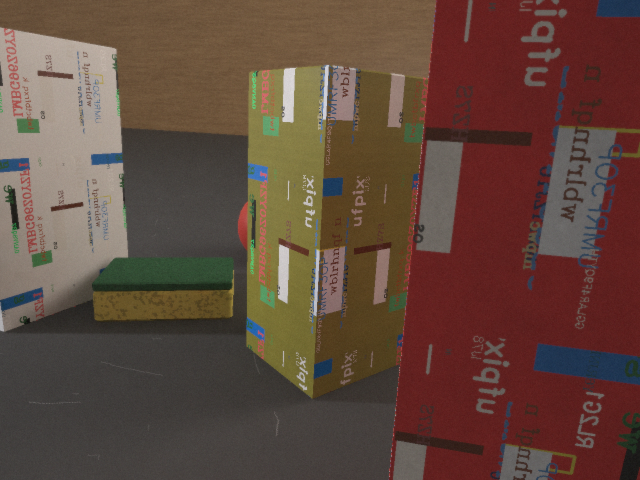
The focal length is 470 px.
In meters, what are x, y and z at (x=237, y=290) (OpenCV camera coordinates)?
(-0.064, 0.039, 0.371)

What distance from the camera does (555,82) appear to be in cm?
8.0

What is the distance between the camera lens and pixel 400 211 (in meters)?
0.24

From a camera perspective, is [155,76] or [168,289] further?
[155,76]

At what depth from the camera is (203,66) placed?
2.97m

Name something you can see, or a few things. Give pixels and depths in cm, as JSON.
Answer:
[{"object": "box", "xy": [331, 219], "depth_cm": 21.3}]

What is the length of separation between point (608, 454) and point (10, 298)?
309mm

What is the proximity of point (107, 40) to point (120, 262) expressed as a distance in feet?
10.99

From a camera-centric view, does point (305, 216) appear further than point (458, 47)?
Yes

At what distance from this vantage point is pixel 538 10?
0.257 feet

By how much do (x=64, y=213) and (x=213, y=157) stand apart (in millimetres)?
1167

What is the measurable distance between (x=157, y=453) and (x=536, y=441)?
0.15 metres

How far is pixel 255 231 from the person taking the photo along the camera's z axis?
256 mm

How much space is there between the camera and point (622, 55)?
0.08 meters

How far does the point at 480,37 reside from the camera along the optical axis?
81 mm

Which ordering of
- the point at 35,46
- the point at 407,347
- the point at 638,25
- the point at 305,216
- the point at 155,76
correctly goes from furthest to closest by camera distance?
1. the point at 155,76
2. the point at 35,46
3. the point at 305,216
4. the point at 407,347
5. the point at 638,25

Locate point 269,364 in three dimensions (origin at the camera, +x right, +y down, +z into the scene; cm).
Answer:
(-2.8, 6.9, 26.1)

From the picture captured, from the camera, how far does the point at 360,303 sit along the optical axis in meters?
0.24
